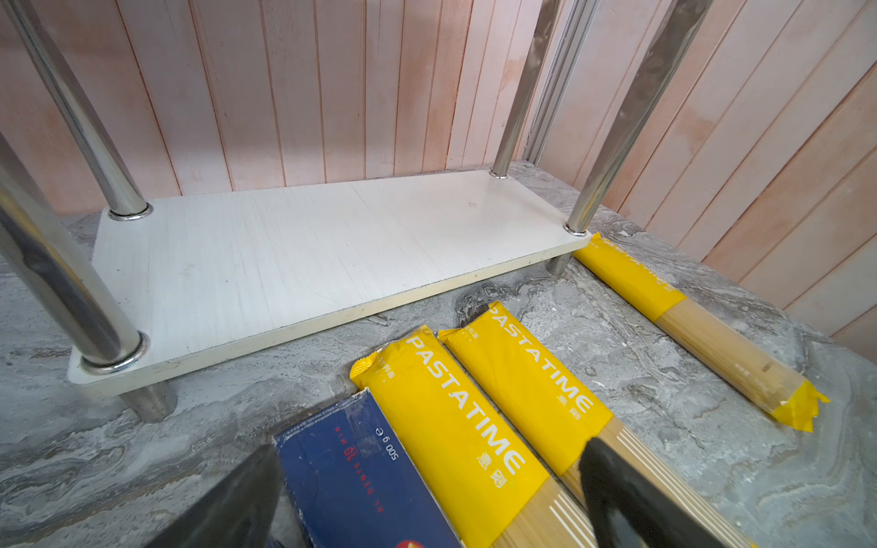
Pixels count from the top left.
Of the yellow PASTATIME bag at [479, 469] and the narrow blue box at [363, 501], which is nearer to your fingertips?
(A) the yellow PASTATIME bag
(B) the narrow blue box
B
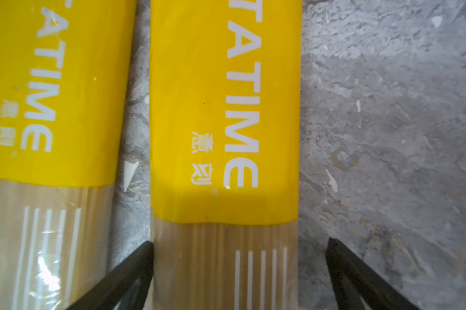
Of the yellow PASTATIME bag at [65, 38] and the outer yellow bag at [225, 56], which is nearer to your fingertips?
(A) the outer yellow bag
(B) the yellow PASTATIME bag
A
